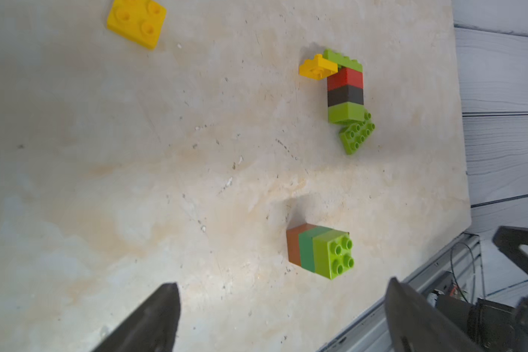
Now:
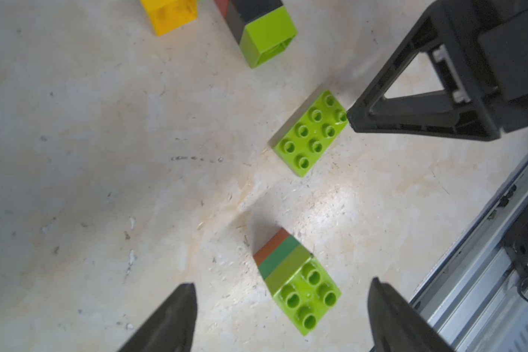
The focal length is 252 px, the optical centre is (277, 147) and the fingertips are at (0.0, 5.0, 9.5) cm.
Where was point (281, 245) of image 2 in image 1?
[311, 229]
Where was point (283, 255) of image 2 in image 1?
[318, 233]
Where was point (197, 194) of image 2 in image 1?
[277, 169]
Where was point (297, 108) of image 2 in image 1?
[338, 159]
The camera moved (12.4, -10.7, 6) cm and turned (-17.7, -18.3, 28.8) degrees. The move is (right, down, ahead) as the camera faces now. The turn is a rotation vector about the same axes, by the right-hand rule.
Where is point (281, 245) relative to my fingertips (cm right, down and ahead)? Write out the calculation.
In image 1: (311, 229)
Lens distortion: small
Corrected for the turn = (311, 229) rotated by (17.7, 18.3, -28.8) degrees = (414, 106)
Parallax in y = 106 - 245 = -139 px
Pixels from centre = 106 - 147 = -41 px
Depth = (focal length · move down - pixels from centre · move ahead) / parallax = (252 · (-10.7) - (-41) · 6) / (-139) = (-2696.4 - (-246)) / (-139) = -2450.4 / (-139) = 17.6 cm
Right of the camera ≈ 0.3 cm
Down from the camera ≈ 6.3 cm
Offset = (right, down, depth) - fingertips = (0.3, 6.3, 17.6) - (0.0, 5.0, 9.5) = (0.3, 1.3, 8.1) cm
Is that point where the fingertips would close? no
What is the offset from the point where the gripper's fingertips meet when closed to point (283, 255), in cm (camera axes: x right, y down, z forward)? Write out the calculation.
In image 1: (318, 233)
Lens distortion: small
Corrected for the turn = (318, 233) rotated by (17.7, 18.3, -28.8) degrees = (423, 106)
Parallax in y = 106 - 255 = -149 px
Pixels from centre = 106 - 147 = -41 px
Depth = (focal length · move down - pixels from centre · move ahead) / parallax = (252 · (-10.7) - (-41) · 6) / (-149) = (-2696.4 - (-246)) / (-149) = -2450.4 / (-149) = 16.4 cm
Right of the camera ≈ 0.4 cm
Down from the camera ≈ 6.5 cm
Offset = (right, down, depth) - fingertips = (0.4, 6.5, 16.4) - (0.0, 5.0, 9.5) = (0.4, 1.5, 6.9) cm
Is that point where the fingertips would close? no
